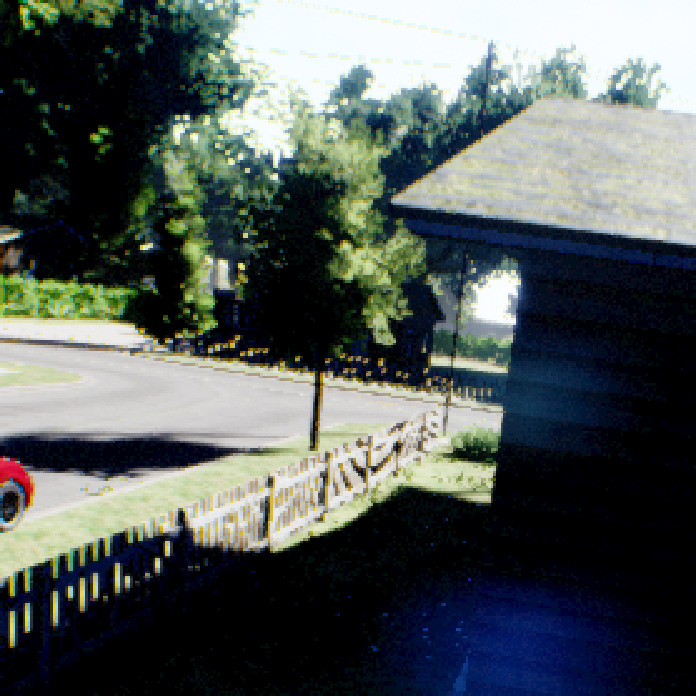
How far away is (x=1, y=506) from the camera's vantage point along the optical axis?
1225 cm

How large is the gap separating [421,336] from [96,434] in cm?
4067

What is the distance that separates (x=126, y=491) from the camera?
15.2 meters

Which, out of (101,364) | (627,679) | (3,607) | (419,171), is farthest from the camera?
(419,171)

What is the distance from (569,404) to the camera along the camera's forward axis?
18.2ft

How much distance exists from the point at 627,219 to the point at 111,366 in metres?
33.2

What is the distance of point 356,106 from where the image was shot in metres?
78.5

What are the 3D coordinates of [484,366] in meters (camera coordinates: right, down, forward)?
(12.35, 1.78, 72.23)

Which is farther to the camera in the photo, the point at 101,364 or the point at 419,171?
the point at 419,171

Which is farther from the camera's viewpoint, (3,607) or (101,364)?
(101,364)

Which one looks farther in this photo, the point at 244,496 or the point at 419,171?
the point at 419,171

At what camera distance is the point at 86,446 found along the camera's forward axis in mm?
19313

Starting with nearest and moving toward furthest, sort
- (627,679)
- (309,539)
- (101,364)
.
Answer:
1. (627,679)
2. (309,539)
3. (101,364)

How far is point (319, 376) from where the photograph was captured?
2111cm

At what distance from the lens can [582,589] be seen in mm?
5524

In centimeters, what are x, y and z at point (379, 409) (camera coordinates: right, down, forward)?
(132, 250, 3205)

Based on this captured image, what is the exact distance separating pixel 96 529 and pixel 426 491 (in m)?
7.56

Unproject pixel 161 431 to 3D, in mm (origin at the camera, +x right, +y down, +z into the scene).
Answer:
(-4629, 2336, 22157)

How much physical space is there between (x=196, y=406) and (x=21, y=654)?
65.4ft

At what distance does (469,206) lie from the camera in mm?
4606

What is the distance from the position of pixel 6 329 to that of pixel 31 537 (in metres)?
37.8

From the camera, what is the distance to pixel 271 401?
3057cm

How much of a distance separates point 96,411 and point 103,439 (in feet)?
13.3
